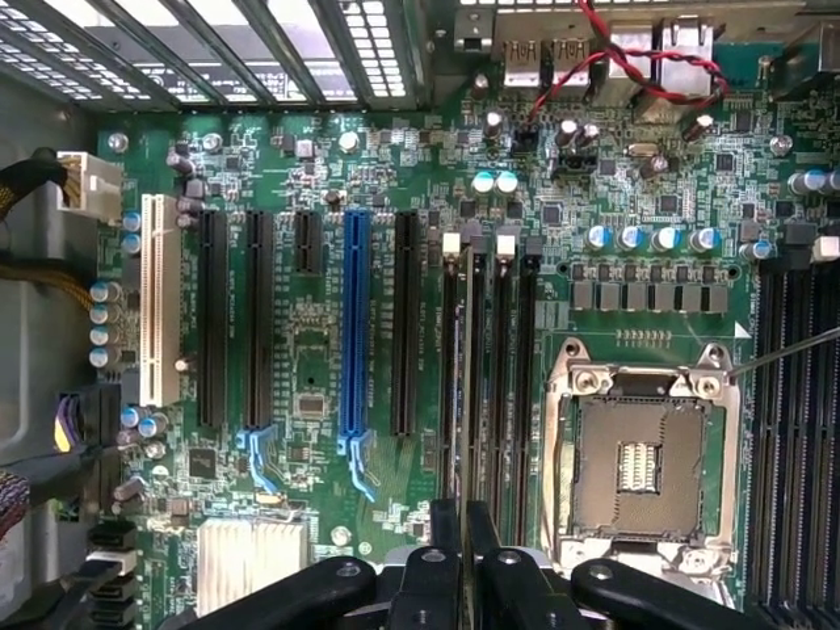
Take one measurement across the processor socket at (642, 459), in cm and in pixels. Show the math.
Physical size ≈ 7.8 cm
Edge pixels: (542, 455), (737, 464)
Apparent size = √((737 − 542)² + (464 − 455)²) = 195 px
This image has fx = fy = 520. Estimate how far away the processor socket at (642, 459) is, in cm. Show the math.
Depth = focal length × physical size ÷ apparent size = 520 × 7.8 ÷ 195 = 20.8 cm
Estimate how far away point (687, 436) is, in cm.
20.6
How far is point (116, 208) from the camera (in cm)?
21.7
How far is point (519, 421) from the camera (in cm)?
21.0
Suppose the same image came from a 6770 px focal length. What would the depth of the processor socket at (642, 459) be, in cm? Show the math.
Depth = focal length × physical size ÷ apparent size = 6770 × 7.8 ÷ 195 = 270.8 cm
